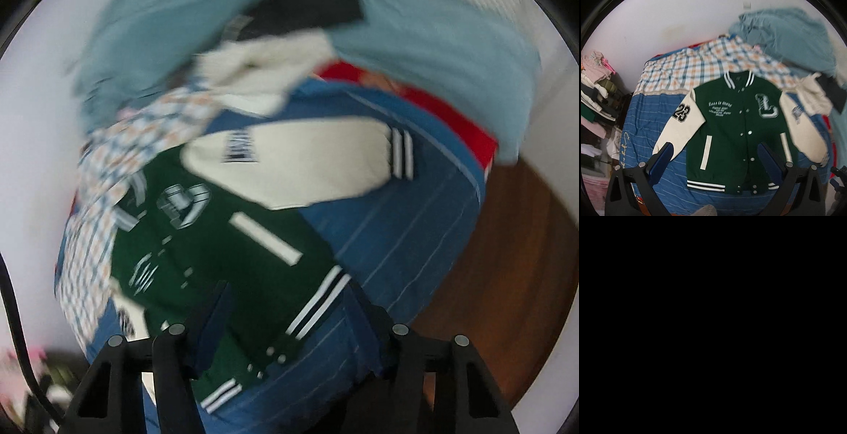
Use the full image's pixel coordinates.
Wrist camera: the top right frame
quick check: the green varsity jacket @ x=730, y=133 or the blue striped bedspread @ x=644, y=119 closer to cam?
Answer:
the green varsity jacket
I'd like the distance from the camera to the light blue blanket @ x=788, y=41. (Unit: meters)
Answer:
0.412 m
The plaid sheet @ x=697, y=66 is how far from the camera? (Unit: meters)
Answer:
0.709 m
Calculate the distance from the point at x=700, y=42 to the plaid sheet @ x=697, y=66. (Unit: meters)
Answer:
0.468 m
